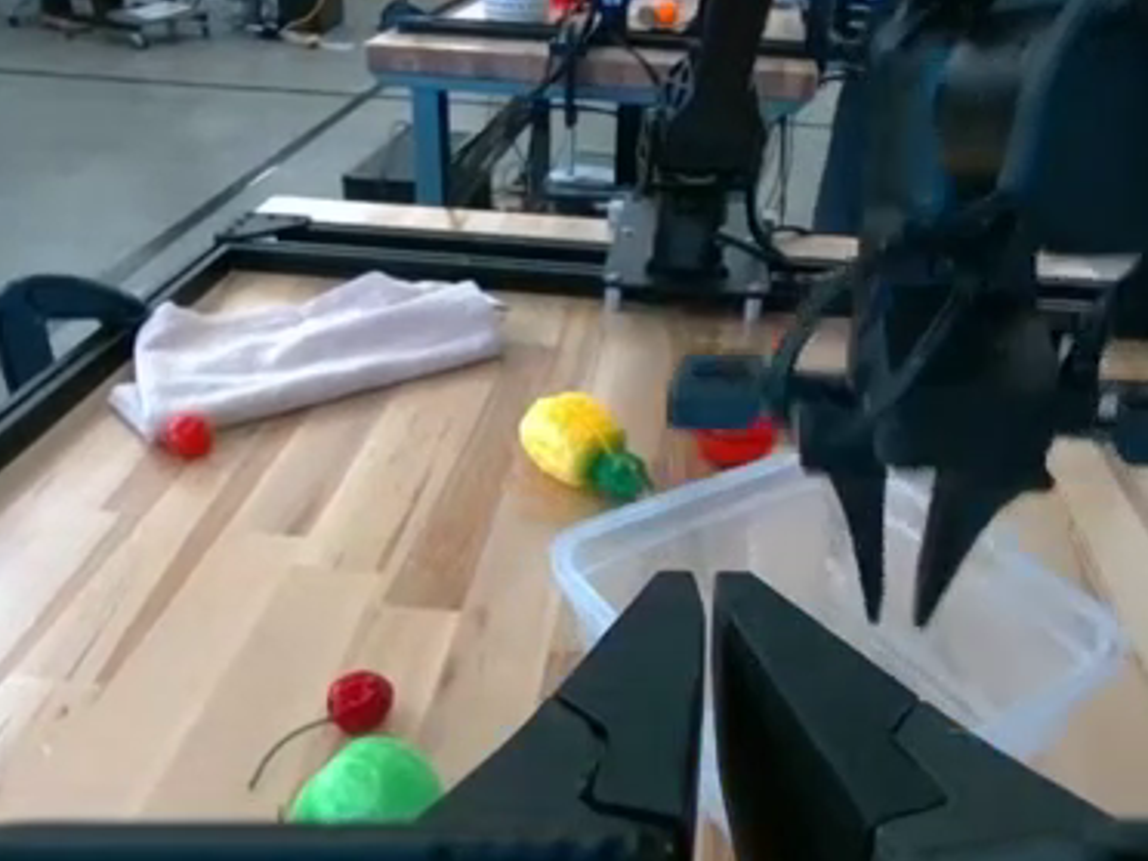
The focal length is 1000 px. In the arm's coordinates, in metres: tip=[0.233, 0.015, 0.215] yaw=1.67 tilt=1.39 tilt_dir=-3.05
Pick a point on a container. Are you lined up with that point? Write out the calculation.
Container: at (1016, 646)
Where the gripper would land if it went straight down: below the image
Error right in the image ≈ 0.150 m
Error up in the image ≈ 0.222 m
Image right, in the arm's axes = (cos(yaw), sin(yaw)) = (cos(1.67), sin(1.67)) = (-0.099, 0.995)
Image up, in the arm's axes = (-sin(yaw), cos(yaw)) = (-0.995, -0.099)
Move = error right × image right + error up × image up = 0.150 × (-0.099, 0.995) + 0.222 × (-0.995, -0.099) = (-0.236, 0.127) m
Goal = tip + move = (0.233, 0.015) + (-0.236, 0.127) = (-0.003, 0.142) m
Distance to move = √((-0.236)² + 0.127²) = 0.268 m
Lined up (within 0.02 m)? 0.268 ≥ 0.02, so no
